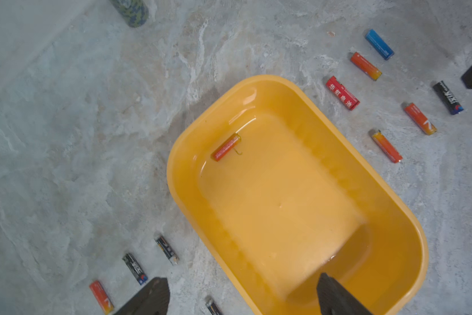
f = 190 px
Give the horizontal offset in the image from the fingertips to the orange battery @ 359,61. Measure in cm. right 14.6 centimetres
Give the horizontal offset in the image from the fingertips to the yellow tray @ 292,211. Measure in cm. right 5.9 centimetres
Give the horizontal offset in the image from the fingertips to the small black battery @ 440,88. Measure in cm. right 24.4 centimetres
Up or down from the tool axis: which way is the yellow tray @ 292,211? down
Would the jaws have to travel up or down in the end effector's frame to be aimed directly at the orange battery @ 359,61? up
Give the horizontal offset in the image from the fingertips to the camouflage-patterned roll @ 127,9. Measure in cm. left 15.7 centimetres
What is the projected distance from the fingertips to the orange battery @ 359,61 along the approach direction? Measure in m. 0.217 metres
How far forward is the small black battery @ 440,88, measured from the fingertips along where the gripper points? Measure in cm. 19.5 centimetres
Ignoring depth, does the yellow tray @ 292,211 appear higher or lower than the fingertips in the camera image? higher
